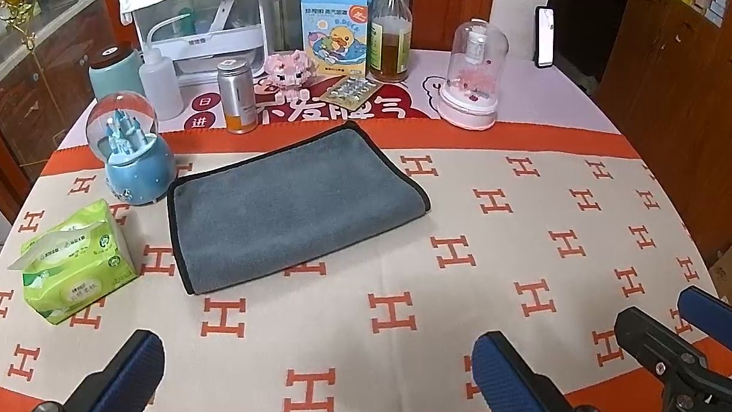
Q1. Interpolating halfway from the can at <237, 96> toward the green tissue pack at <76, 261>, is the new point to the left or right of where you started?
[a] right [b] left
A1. b

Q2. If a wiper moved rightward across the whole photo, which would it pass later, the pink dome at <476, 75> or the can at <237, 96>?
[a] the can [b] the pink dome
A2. b

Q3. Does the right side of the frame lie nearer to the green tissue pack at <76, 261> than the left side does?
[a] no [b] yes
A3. a

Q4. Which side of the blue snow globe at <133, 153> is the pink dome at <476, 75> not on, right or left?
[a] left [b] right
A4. a

